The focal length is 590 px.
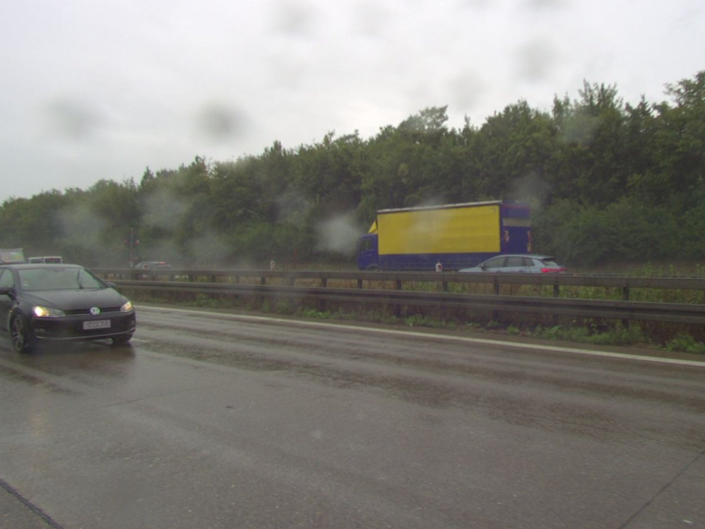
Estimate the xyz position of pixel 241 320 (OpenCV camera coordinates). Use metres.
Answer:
(-2.77, 1.37, 15.16)

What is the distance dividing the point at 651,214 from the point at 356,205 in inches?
1064

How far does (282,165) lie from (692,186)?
131 feet

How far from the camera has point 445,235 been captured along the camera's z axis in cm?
2738

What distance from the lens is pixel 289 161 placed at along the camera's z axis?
207 feet

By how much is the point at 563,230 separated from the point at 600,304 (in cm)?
1639

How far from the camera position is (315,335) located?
11889 mm

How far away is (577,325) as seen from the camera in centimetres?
1111

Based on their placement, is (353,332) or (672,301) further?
(353,332)

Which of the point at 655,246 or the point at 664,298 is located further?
the point at 655,246

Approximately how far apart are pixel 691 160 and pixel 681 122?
246 centimetres

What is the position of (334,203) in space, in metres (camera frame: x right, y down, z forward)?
(-1.59, -5.37, 53.61)

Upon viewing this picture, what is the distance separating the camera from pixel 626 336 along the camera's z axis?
31.3ft

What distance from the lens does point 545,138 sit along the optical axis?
39.5 m

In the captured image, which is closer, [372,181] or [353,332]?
[353,332]

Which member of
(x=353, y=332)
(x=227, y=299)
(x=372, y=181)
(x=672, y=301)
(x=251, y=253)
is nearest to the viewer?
(x=672, y=301)

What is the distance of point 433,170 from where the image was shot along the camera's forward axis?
147 ft

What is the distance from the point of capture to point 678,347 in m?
8.84

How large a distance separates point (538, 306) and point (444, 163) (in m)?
34.6

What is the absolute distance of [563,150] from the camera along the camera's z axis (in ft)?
123

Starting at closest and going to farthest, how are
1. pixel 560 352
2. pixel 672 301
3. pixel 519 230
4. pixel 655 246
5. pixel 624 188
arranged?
pixel 560 352 → pixel 672 301 → pixel 519 230 → pixel 655 246 → pixel 624 188

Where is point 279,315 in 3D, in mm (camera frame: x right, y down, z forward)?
(-1920, 1305, 15806)

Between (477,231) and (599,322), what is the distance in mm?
15560
